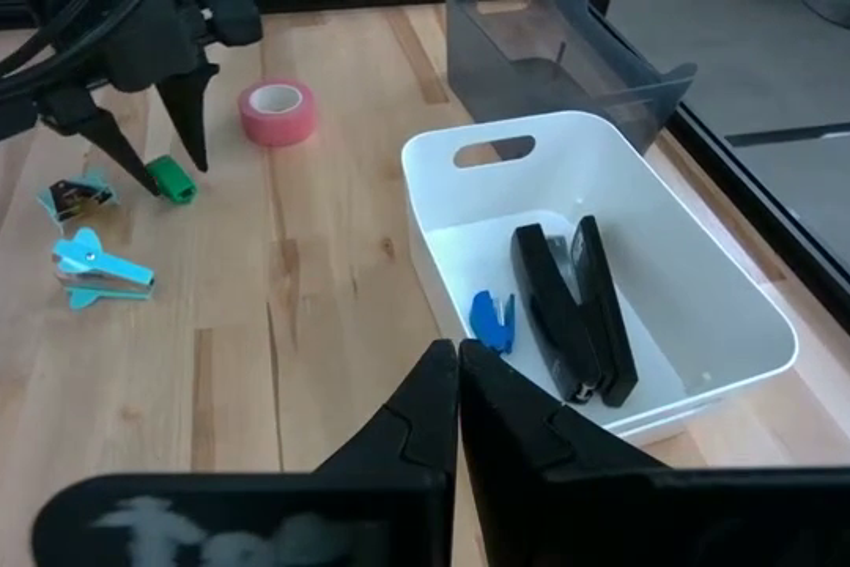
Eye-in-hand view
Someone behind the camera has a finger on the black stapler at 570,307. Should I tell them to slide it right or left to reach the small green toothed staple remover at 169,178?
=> Left
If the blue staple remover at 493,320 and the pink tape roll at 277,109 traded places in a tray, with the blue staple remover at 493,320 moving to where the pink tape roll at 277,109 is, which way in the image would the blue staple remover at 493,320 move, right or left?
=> Left
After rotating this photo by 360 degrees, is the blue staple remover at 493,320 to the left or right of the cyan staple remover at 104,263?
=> Right
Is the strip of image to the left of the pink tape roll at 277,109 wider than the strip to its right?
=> No
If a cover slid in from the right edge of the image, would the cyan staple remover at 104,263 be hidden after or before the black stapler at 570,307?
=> After
